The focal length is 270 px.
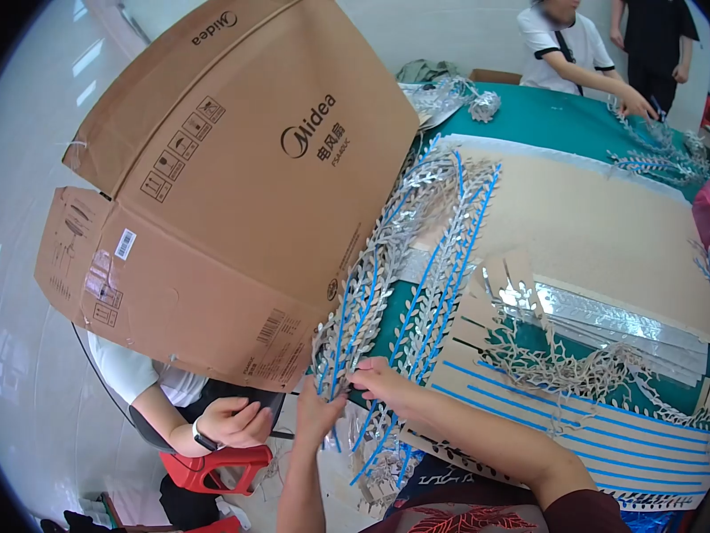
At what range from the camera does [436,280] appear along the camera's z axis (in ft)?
1.698

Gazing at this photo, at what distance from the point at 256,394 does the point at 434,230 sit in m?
0.687

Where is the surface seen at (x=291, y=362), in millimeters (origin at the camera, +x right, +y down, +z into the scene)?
(-128, 189, 506)

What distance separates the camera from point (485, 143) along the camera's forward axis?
636 millimetres

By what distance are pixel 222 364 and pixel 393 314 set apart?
336mm

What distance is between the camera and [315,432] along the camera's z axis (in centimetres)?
37.9

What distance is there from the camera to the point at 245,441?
294mm

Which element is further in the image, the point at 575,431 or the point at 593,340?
the point at 593,340

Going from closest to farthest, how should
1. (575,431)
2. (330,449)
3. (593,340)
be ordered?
(575,431), (593,340), (330,449)

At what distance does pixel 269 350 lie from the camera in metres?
0.468

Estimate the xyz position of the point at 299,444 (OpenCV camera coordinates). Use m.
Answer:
(-0.092, 0.280, 0.361)

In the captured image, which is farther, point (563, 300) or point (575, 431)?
point (563, 300)

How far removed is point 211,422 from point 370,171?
539mm

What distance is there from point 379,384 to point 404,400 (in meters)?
0.045

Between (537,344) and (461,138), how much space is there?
0.598m

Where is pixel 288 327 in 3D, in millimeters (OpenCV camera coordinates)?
(-122, 109, 478)

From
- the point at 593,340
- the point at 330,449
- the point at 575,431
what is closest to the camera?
the point at 575,431

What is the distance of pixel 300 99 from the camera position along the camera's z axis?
1.314ft

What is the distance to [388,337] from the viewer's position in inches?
20.20

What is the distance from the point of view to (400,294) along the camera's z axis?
55.1cm

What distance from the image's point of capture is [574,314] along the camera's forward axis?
0.357 metres

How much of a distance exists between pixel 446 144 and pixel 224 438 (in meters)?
0.842
